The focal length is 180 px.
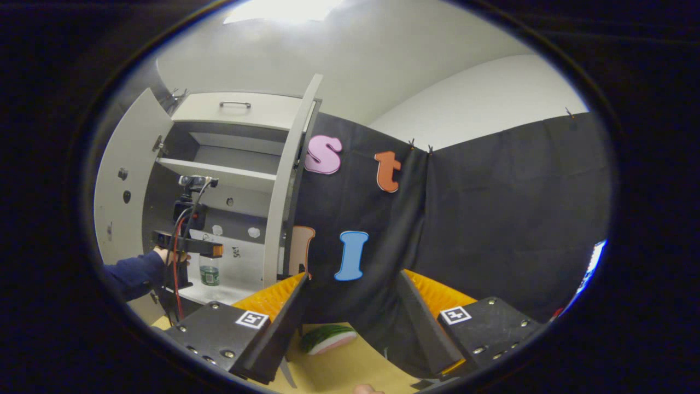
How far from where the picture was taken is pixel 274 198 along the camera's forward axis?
0.640 ft

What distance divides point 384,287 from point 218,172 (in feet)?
3.152

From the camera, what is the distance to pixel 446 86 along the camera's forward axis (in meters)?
1.063

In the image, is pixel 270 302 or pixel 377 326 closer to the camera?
pixel 270 302

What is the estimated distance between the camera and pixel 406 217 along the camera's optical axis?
955 mm

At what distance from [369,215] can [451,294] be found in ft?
2.650

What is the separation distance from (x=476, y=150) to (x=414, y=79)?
107.3cm

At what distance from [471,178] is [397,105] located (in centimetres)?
142.6

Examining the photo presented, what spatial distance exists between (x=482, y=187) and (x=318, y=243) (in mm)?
874

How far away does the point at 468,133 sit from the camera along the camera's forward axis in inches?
33.83

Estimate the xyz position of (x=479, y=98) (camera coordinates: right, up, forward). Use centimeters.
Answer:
(89.7, 81.0, 76.4)

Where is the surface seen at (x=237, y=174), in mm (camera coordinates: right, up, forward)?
(-290, 74, 374)

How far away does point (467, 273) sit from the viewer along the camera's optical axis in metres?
0.626

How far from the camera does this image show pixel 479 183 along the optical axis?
721 mm

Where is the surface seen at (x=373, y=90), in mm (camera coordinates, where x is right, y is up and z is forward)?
(229, 1290, 1471)

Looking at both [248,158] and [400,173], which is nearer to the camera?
[248,158]

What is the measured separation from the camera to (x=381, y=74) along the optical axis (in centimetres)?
121.5

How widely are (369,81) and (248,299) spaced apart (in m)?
1.894

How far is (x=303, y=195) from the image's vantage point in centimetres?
78.0

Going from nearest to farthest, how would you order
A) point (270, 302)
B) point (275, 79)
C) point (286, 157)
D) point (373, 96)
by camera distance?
point (270, 302)
point (286, 157)
point (275, 79)
point (373, 96)

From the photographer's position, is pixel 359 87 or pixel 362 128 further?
pixel 359 87

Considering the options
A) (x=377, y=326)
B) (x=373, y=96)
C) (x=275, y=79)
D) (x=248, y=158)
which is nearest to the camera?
(x=248, y=158)

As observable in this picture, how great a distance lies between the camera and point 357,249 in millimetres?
855
